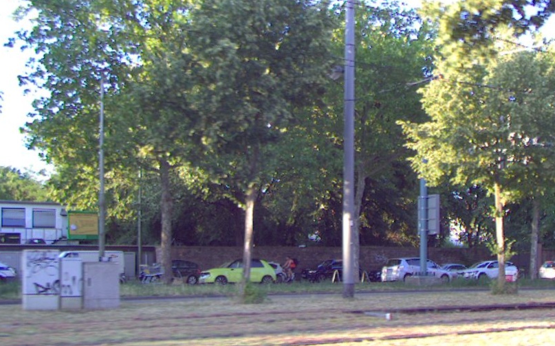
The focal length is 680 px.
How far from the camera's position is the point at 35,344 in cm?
892

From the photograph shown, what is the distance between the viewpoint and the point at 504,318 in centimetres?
1272

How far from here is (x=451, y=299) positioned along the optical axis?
1788 centimetres

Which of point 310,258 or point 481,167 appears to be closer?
point 481,167

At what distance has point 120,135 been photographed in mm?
26837

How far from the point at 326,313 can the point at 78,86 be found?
850 inches

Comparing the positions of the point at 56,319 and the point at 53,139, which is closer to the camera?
the point at 56,319

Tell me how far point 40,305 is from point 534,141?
1891cm

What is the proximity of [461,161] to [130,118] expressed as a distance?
1320 cm

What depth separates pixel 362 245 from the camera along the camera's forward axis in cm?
5138

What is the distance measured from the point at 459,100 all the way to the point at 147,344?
56.9 ft

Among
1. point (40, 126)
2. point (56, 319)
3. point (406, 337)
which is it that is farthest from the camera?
point (40, 126)

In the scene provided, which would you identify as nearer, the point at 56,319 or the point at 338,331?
the point at 338,331

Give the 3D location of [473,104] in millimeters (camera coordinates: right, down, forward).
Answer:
(6829, -2248, 23975)

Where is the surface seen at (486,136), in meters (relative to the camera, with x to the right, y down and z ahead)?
(8.01, -1.29, 26.21)

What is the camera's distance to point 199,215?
186 ft

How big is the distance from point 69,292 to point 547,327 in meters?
10.4

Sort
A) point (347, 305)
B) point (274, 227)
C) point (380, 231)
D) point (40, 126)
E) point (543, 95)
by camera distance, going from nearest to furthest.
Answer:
1. point (347, 305)
2. point (543, 95)
3. point (40, 126)
4. point (274, 227)
5. point (380, 231)

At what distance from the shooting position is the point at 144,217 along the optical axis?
4374 cm

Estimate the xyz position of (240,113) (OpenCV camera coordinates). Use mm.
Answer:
(-910, -1383, 16808)

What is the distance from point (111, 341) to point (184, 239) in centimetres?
4230

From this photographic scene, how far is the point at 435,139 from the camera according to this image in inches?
931

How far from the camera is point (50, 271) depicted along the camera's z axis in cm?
1555
